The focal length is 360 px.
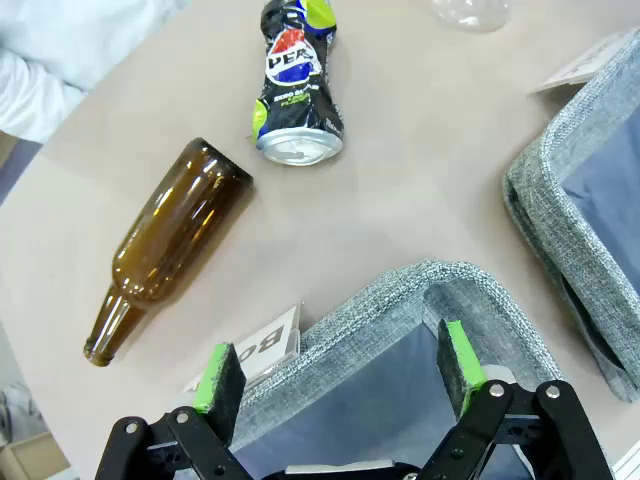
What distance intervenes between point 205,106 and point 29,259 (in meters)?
0.256

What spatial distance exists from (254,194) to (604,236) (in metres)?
0.267

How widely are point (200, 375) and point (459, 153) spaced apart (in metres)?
0.255

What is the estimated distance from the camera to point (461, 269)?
160 mm

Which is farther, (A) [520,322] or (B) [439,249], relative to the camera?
(B) [439,249]

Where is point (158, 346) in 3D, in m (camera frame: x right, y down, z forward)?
(-0.131, 0.082, 0.267)

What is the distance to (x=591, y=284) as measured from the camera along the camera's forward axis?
159mm

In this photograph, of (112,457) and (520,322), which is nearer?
(112,457)

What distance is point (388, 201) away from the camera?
248 mm

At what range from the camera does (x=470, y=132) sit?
243 mm

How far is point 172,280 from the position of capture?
23.7 cm

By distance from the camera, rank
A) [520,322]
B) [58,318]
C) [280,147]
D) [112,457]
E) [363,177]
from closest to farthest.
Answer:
[112,457] < [520,322] < [280,147] < [363,177] < [58,318]

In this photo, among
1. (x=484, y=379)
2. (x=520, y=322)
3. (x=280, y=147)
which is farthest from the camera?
(x=280, y=147)

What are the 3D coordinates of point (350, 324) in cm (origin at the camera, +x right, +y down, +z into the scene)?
(1.5, 3.8, 17.2)

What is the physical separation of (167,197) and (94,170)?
0.138 meters

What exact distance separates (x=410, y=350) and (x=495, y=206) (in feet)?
0.383

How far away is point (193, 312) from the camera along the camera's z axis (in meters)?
0.265

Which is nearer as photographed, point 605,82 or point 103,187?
point 605,82

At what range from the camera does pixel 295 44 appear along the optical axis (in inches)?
8.72

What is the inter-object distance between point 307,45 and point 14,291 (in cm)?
39.7

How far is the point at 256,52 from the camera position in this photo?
0.912 feet

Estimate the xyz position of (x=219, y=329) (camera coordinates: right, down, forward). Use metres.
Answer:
(-0.075, 0.063, 0.260)

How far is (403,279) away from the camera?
0.589 ft
